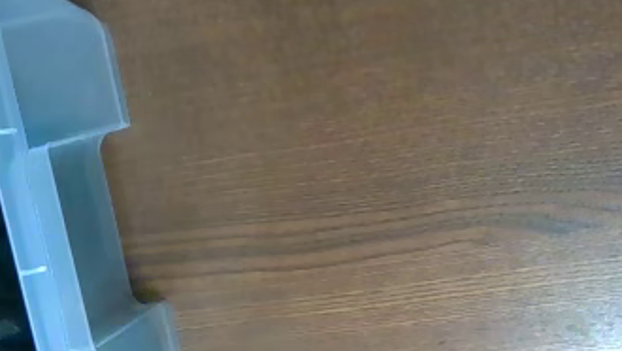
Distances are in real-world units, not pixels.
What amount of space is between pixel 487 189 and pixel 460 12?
98 millimetres

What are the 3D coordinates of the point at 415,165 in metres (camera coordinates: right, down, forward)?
(0.059, -0.006, 0.337)

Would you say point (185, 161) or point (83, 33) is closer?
point (83, 33)

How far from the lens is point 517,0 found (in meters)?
0.32

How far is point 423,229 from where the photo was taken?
34.0 cm

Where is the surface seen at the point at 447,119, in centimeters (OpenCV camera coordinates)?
(7.6, -3.1, 33.2)

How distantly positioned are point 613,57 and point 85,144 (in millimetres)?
290

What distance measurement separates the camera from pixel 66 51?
29.8cm

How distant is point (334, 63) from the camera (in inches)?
13.29

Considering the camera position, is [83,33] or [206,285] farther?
[206,285]

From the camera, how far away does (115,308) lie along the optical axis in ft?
1.12

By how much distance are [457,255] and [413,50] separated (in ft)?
0.38

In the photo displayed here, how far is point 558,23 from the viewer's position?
0.32 m

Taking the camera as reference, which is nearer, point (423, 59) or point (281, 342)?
point (423, 59)

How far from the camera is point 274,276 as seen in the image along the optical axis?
35.5cm

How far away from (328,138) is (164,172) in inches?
3.80

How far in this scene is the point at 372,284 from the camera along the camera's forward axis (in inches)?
13.66

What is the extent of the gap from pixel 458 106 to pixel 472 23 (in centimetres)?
4.5

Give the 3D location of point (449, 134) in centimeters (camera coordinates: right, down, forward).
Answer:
(7.7, -2.2, 33.2)

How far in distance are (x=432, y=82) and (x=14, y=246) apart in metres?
0.22

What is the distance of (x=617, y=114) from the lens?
12.53 inches
